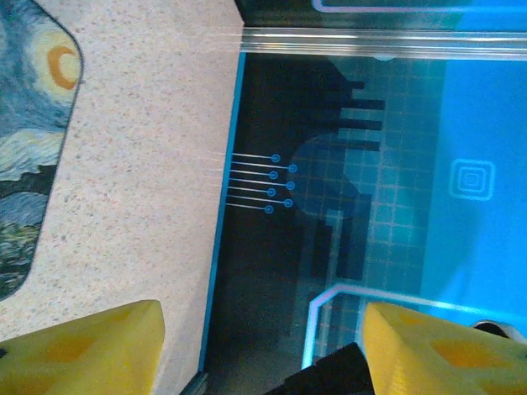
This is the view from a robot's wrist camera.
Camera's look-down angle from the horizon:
11°
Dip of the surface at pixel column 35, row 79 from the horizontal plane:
1°
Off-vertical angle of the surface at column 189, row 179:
90°
